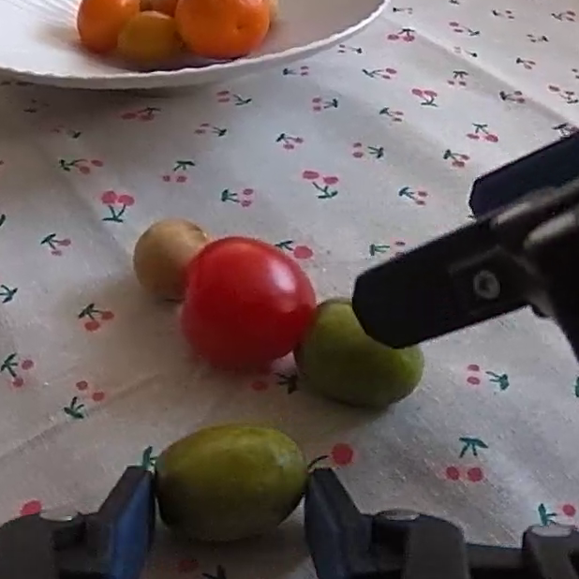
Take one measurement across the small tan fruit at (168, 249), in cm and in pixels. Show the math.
Physical size ~ 2.4 cm
Opposite edges: (149, 291), (183, 219)
Size in the image = sqrt((183 - 149)**2 + (291 - 219)**2) = 80 px
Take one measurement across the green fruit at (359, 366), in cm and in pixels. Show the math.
Physical size ~ 3.2 cm
Opposite edges: (306, 331), (405, 397)
Size in the image = sqrt((405 - 306)**2 + (397 - 331)**2) = 119 px
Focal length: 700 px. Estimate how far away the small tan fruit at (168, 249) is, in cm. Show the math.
Depth = focal length * physical size / size in the image = 700 * 2.4 / 80 = 21.0 cm
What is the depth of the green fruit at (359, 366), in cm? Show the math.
Depth = focal length * physical size / size in the image = 700 * 3.2 / 119 = 18.8 cm
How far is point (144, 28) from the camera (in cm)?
30.3
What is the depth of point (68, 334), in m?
0.212
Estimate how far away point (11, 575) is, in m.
0.082
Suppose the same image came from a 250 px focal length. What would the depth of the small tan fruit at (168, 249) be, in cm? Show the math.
Depth = focal length * physical size / size in the image = 250 * 2.4 / 80 = 7.5 cm
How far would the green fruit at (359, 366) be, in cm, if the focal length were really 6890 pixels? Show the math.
Depth = focal length * physical size / size in the image = 6890 * 3.2 / 119 = 185.3 cm
